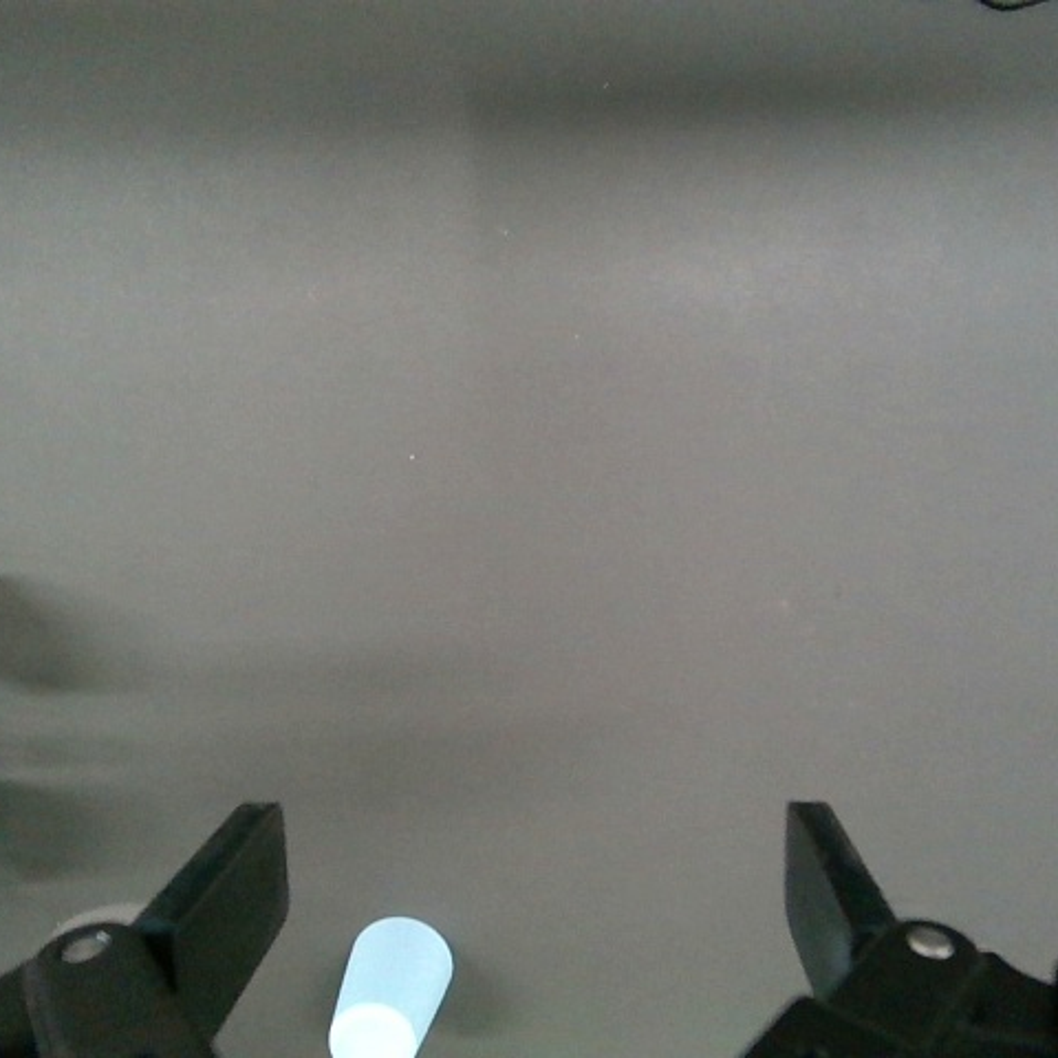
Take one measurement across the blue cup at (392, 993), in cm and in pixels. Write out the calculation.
Actual span ≈ 7.0 cm
Edge pixels: (342, 979), (439, 1006)
Span in pixels = √((439 − 342)² + (1006 − 979)²) = 101 px
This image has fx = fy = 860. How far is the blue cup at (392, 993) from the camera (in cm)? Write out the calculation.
Depth = focal length × actual span / span in pixels = 860 × 7.0 / 101 = 59.6 cm
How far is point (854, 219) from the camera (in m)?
0.55
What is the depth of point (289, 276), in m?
0.56
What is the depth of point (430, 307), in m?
0.56
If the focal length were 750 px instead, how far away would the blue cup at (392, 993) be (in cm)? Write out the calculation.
Depth = focal length × actual span / span in pixels = 750 × 7.0 / 101 = 52.0 cm
